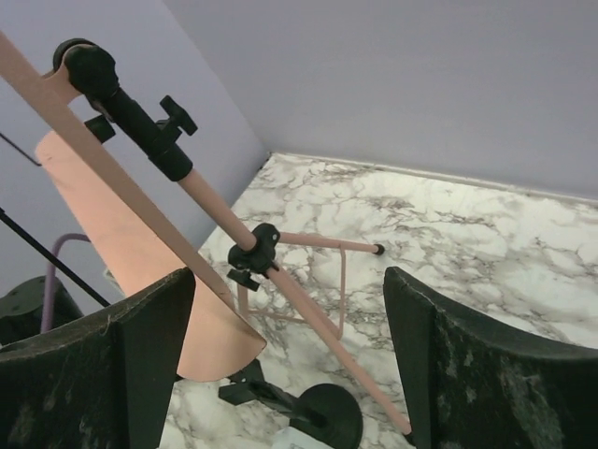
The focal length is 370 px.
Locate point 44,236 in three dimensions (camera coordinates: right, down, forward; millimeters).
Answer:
(-475, 17, 668)

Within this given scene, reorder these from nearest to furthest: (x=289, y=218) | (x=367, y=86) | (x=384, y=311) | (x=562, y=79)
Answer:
(x=562, y=79) → (x=384, y=311) → (x=367, y=86) → (x=289, y=218)

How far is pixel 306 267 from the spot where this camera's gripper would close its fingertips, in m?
0.565

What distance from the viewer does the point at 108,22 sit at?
671 mm

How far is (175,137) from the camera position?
11.49 inches

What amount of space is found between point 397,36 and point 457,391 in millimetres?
561

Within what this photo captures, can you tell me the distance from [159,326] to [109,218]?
16.5 cm

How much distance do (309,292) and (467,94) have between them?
1.360ft

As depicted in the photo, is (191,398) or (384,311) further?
(191,398)

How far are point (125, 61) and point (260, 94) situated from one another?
0.917ft

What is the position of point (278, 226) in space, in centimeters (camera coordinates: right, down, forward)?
(-5.1, -0.1, 81.0)

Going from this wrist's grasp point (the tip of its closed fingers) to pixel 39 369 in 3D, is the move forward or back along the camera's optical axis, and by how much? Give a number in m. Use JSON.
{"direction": "back", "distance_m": 0.088}

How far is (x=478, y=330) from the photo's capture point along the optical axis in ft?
0.264

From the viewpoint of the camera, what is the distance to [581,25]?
39.8cm

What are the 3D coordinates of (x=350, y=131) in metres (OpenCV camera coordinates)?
(0.103, -0.201, 0.769)

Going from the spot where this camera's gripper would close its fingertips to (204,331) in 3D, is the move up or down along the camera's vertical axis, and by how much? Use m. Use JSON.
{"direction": "down", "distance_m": 0.029}

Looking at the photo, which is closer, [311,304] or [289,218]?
[311,304]

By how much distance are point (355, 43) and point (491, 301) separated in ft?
1.469

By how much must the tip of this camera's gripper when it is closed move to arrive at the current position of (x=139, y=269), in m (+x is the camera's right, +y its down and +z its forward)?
(-0.089, 0.005, 0.064)

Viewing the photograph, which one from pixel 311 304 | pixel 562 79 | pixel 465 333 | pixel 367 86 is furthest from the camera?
pixel 367 86

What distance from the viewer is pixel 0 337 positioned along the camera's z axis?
0.354m

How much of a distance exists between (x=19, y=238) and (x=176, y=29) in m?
0.513

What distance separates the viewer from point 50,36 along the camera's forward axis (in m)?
0.613

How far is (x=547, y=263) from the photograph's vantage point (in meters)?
0.527

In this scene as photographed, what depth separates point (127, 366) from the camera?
0.299 ft

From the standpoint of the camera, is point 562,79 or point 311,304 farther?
point 562,79

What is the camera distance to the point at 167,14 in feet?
2.450
